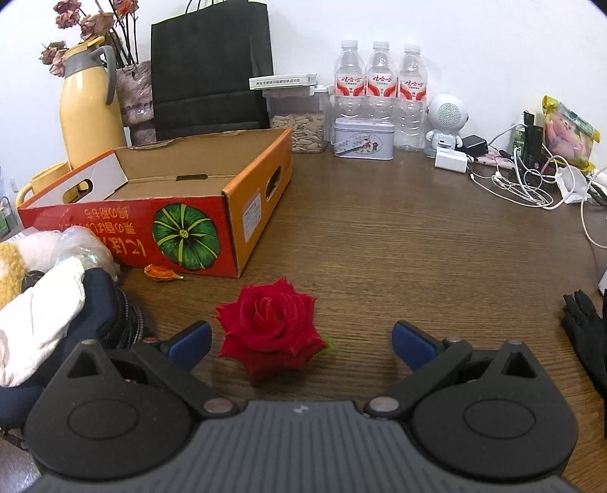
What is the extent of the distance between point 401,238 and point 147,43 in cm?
70.5

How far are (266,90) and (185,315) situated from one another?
0.374 metres

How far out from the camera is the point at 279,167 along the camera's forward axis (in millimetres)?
294

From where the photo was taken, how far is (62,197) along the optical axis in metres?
0.293

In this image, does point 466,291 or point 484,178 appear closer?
point 466,291

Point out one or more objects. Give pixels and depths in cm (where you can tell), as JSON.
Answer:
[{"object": "brown wooden table", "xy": [398, 235], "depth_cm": 25.7}, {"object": "black glove", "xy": [586, 334]}, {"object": "red rose", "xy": [269, 326], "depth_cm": 13.8}, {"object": "white cloth", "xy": [38, 322]}]

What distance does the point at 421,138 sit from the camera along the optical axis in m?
0.504

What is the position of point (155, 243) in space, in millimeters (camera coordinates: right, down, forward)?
(-115, -10, 201)

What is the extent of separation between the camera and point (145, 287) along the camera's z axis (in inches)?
8.05

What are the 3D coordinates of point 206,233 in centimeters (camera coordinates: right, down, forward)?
(-6.7, -1.6, 18.8)

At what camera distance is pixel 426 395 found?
59 mm

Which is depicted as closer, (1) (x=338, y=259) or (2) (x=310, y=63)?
(1) (x=338, y=259)

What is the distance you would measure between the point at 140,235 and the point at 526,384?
0.243 metres

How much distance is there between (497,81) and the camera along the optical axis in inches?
15.66

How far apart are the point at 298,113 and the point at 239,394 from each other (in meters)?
0.439

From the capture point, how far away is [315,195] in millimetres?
333

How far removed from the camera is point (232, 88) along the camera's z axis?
423mm

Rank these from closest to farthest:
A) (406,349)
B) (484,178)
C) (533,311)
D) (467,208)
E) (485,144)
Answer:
(406,349), (533,311), (467,208), (484,178), (485,144)
